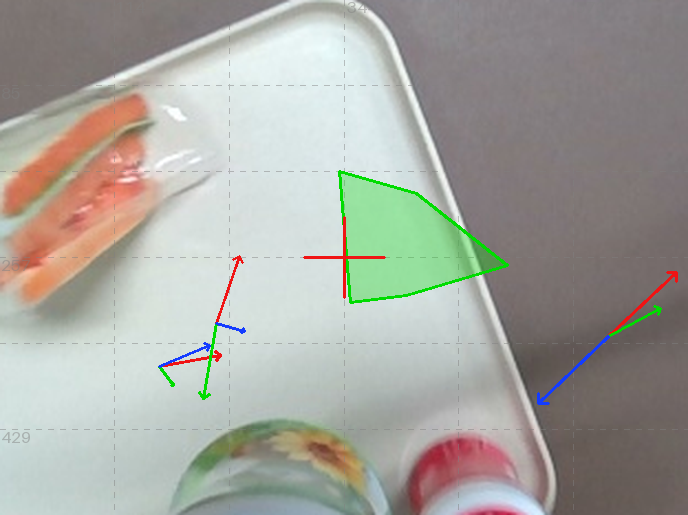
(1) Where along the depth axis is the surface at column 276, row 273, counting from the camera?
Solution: 394 millimetres
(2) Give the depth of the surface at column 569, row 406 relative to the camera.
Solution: 399 millimetres
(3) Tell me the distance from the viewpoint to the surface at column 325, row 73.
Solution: 385 millimetres
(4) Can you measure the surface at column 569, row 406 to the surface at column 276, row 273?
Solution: 152 millimetres
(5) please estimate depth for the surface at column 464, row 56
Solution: 385 millimetres
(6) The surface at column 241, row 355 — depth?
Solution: 398 millimetres
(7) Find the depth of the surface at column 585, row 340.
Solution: 396 millimetres
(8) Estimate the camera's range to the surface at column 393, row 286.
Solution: 394 millimetres
